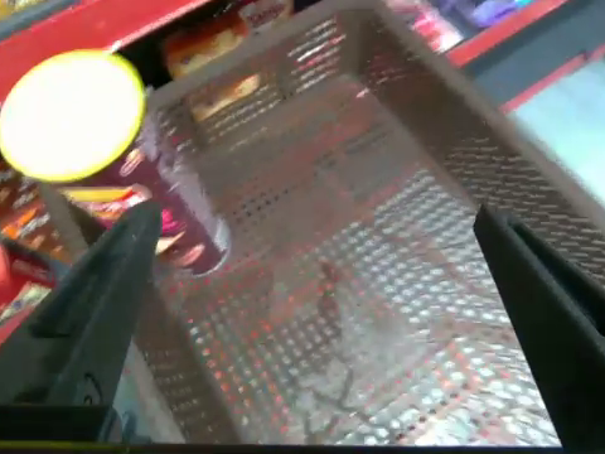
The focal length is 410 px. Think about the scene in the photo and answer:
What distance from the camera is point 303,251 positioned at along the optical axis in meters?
0.40

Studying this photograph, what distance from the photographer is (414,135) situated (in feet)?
1.39

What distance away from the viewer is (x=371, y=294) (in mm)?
377

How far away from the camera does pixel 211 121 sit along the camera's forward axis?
425 mm

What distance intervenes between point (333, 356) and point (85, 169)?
0.819 feet

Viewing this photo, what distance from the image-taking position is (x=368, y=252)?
392 mm

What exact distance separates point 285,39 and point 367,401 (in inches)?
13.63

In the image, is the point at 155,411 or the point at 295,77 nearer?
the point at 155,411

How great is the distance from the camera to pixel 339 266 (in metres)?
0.39

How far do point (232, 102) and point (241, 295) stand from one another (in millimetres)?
197

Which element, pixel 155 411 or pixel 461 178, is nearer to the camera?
pixel 155 411

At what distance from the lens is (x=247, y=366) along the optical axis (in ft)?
1.18

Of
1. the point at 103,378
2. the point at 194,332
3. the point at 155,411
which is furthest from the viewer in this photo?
the point at 194,332

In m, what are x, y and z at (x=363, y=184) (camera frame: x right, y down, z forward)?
(0.061, -0.042, 0.418)

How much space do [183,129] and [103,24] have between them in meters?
0.11

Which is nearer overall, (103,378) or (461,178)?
(103,378)

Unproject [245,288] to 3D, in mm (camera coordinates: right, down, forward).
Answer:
(-53, 57, 386)

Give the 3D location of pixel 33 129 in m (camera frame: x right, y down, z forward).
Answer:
(-0.138, -0.050, 0.209)

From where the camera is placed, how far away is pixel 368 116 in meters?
0.45

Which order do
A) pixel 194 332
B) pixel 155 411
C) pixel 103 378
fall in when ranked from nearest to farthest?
pixel 103 378 → pixel 155 411 → pixel 194 332

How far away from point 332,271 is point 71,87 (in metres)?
0.26

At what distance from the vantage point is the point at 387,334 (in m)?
0.36

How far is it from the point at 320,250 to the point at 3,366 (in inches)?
13.21
